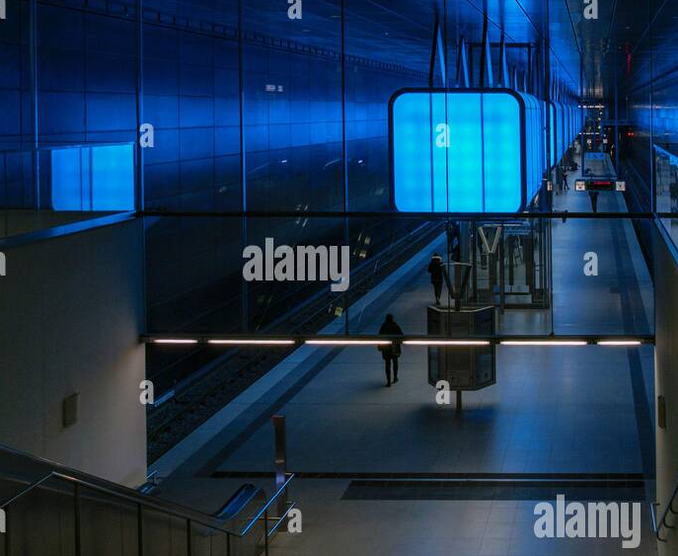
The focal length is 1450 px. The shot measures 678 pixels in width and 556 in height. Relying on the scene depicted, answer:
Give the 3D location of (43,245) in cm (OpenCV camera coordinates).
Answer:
(-297, -33, 1446)

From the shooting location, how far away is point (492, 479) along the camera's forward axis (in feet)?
58.1

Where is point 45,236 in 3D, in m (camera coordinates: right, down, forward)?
(-2.94, -0.42, 14.46)

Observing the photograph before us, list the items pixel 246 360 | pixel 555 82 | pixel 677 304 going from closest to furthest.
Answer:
pixel 677 304 < pixel 246 360 < pixel 555 82

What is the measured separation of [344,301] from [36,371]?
14.9 feet

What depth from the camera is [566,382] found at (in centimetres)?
2478

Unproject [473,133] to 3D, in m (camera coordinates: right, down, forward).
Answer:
(1.46, -1.56, 15.80)

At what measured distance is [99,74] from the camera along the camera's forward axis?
19.2 meters

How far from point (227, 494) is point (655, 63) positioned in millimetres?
24432

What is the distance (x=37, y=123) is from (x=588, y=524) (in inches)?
331

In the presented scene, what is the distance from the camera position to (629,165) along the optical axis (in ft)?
89.4

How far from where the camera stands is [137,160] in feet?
58.3

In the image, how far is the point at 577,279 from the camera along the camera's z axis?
1807 cm

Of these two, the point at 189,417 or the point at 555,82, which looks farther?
the point at 555,82

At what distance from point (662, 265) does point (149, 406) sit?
258 inches

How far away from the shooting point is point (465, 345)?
17.7 meters

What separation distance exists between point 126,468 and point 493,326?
4.82 metres

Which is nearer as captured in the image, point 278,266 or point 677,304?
point 677,304

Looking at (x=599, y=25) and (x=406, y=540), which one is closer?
(x=406, y=540)

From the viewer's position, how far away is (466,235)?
17947 millimetres

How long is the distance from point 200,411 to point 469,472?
525 centimetres

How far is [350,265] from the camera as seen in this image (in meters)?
18.3

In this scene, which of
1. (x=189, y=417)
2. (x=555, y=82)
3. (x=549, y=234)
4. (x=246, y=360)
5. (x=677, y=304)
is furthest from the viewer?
(x=555, y=82)
